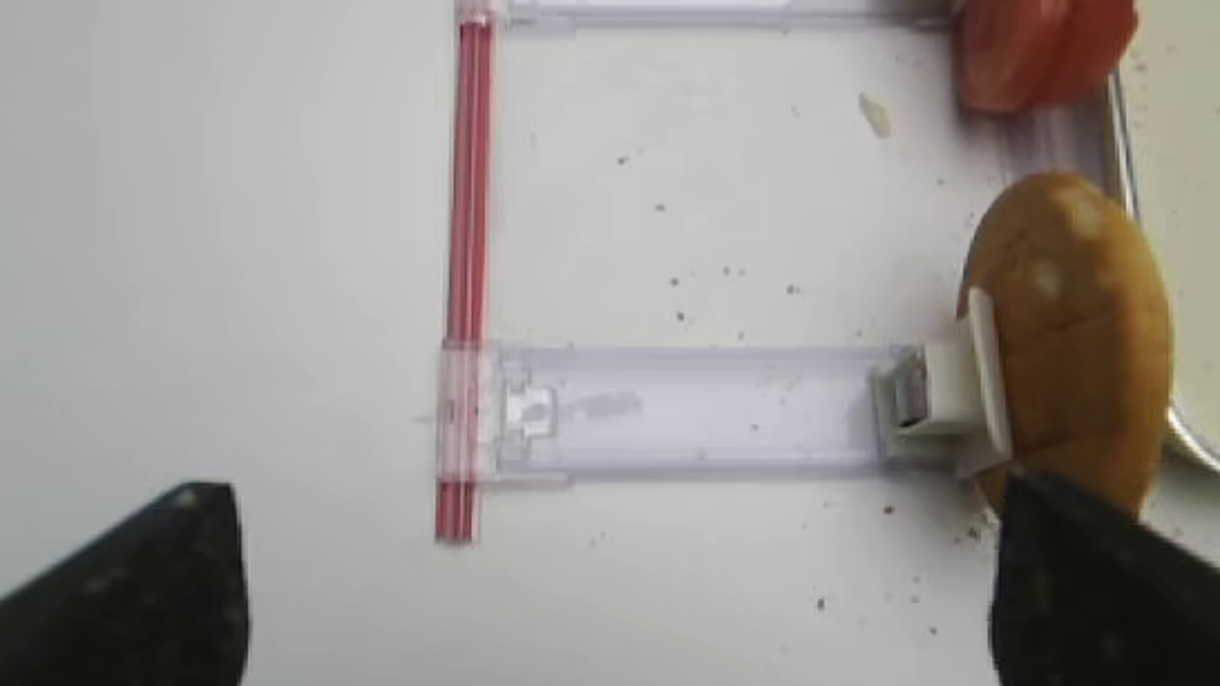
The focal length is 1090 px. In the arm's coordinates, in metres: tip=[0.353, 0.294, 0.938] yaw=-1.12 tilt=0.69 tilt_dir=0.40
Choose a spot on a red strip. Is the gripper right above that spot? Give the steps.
Red strip: at (456, 510)
Spot straight below the gripper: (582, 615)
Gap right in the picture ≈ -0.034 m
Gap up in the picture ≈ 0.028 m
Picture right, in the arm's axes = (cos(yaw), sin(yaw)) = (cos(-1.12), sin(-1.12)) = (0.436, -0.900)
Picture up, in the arm's axes = (-sin(yaw), cos(yaw)) = (0.900, 0.436)
Move = gap right · picture right + gap up · picture up = -0.034 · (0.436, -0.900) + 0.028 · (0.900, 0.436) = (0.010, 0.043) m
Goal = tip + move = (0.353, 0.294) + (0.010, 0.043) = (0.363, 0.337) m
Length of the move = √(0.010² + 0.043²) = 0.044 m
Lined up (within 0.02 m)? 0.044 ≥ 0.02, so no
